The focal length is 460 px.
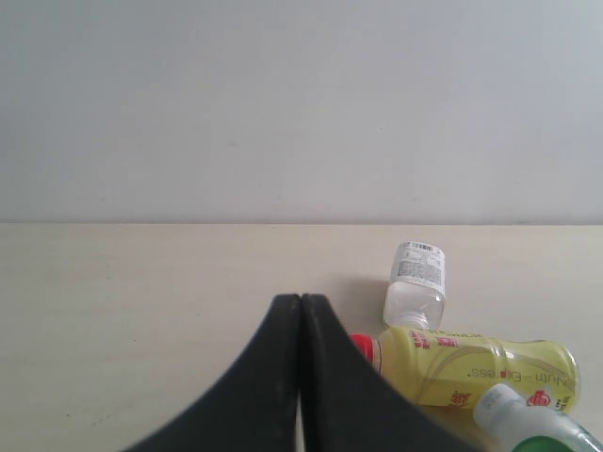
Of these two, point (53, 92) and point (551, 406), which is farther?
point (53, 92)

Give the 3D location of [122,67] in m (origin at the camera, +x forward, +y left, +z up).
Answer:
(0.598, 0.228, 0.176)

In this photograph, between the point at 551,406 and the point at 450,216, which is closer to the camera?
the point at 551,406

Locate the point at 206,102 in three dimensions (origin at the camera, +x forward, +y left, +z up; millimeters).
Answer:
(645, 129, 143)

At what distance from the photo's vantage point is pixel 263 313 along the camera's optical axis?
20.13 inches

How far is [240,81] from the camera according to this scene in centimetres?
64.4

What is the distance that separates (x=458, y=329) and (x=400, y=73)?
380 mm

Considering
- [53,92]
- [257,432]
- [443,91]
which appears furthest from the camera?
[443,91]

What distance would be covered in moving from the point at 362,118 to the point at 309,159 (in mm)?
103

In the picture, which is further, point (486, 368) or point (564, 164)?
point (564, 164)

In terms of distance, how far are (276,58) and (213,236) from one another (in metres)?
0.27

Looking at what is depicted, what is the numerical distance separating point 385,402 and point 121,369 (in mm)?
392

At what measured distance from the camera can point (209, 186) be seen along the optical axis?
2.299 feet

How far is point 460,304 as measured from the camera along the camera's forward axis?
1.921 ft

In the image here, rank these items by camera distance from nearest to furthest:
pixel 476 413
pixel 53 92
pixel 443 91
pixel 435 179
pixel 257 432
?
1. pixel 257 432
2. pixel 476 413
3. pixel 53 92
4. pixel 443 91
5. pixel 435 179

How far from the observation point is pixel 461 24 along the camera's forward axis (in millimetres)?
693

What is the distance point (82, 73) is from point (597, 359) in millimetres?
695

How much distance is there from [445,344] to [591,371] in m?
0.22

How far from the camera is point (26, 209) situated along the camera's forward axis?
646 mm

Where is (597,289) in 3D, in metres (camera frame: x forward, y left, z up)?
(0.677, -0.430, -0.122)

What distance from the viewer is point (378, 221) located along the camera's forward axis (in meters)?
0.81

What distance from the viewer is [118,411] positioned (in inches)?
14.39

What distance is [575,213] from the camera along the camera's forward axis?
3.044ft
